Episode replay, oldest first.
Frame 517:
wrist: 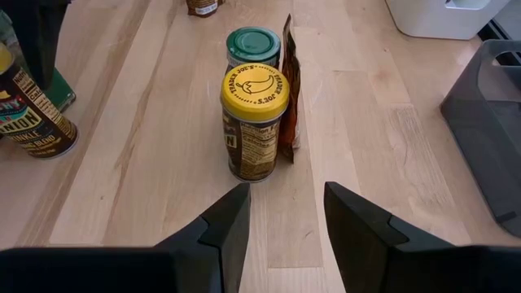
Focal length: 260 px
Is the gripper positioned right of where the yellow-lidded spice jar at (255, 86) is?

yes

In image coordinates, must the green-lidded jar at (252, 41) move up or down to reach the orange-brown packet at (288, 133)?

down

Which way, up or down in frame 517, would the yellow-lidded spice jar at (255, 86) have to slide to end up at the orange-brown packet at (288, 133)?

down

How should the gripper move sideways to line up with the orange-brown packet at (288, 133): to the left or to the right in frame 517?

right

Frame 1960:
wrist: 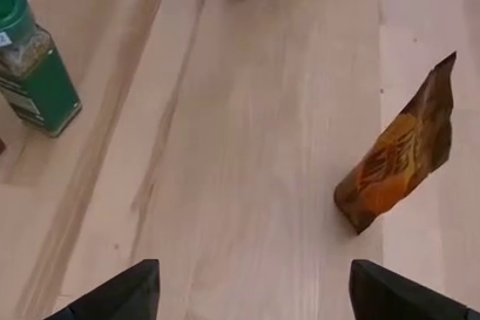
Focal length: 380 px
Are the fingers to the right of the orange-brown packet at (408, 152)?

no

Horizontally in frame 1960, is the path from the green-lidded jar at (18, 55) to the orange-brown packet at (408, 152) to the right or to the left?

right

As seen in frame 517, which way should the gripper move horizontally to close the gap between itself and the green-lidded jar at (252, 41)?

left

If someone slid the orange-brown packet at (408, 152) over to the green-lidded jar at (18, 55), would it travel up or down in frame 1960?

up

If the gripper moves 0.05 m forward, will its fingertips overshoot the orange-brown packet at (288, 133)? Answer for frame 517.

no

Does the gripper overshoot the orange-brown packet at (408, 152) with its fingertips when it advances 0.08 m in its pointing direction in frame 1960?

no

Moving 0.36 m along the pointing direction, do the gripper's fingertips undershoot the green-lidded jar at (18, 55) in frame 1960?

no

